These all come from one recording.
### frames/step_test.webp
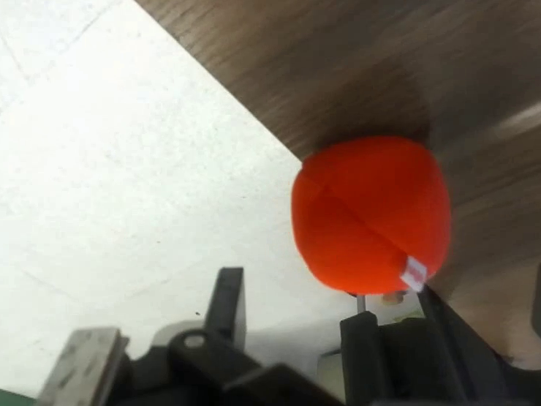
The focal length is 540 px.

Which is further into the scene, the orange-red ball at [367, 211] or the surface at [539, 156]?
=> The surface at [539, 156]
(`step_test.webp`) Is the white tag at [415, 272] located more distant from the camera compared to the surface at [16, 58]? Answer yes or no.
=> No
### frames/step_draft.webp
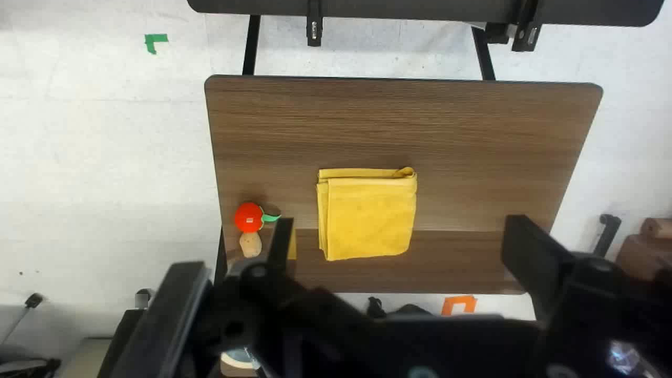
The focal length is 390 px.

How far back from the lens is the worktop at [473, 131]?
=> Approx. 64.0 cm
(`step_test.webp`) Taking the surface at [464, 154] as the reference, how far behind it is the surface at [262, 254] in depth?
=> Approx. 127.8 cm
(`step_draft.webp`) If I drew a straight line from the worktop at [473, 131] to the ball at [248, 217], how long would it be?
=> Approx. 41.2 cm
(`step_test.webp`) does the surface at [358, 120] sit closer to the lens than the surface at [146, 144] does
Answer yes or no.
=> Yes
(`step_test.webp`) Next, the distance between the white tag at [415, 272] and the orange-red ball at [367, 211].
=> Approx. 2.3 cm
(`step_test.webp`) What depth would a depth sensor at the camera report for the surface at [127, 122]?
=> Approx. 117.7 cm
